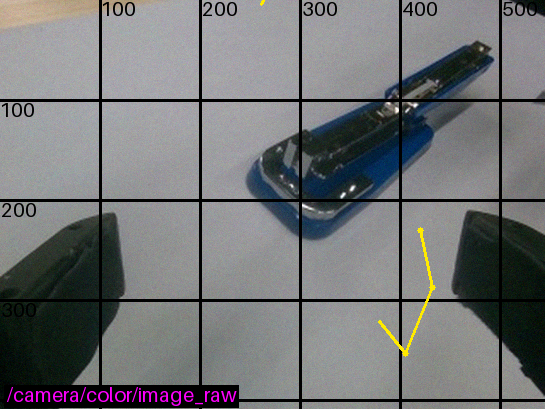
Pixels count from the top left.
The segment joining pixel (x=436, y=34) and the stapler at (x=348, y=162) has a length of 27.0 centimetres.
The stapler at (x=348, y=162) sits 19.8 centimetres from the camera.
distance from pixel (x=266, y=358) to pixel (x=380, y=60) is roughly 27.5 centimetres
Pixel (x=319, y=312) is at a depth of 17.0 centimetres.
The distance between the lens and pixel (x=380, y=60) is 32.7 centimetres.
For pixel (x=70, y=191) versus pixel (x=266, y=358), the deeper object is pixel (x=70, y=191).
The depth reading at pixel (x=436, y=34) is 38.3 centimetres.
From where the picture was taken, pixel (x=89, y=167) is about 19.6 centimetres away.
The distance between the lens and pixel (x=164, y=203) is 19.1 centimetres.
